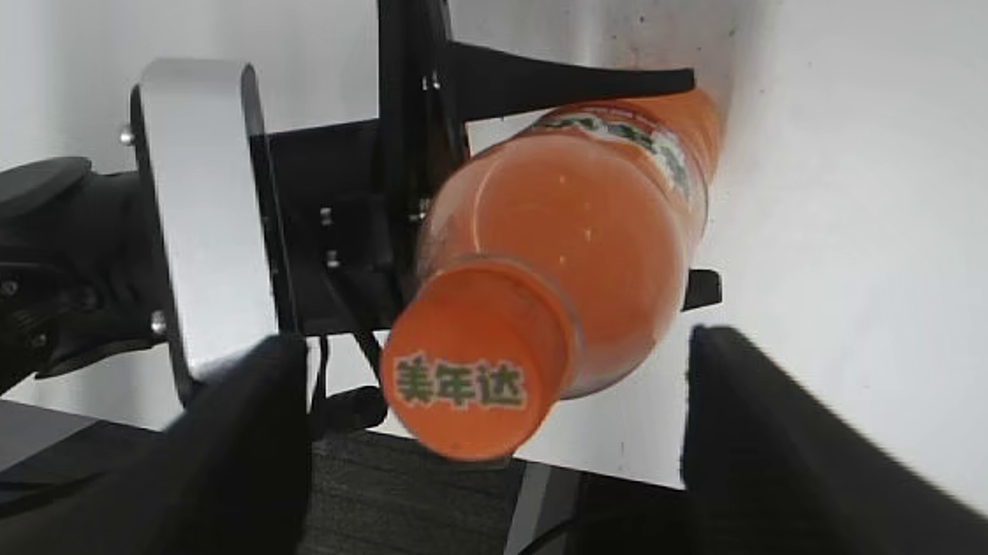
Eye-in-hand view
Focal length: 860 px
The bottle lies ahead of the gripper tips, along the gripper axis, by five centimetres.
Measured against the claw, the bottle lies right.
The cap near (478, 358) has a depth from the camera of fourteen centimetres.
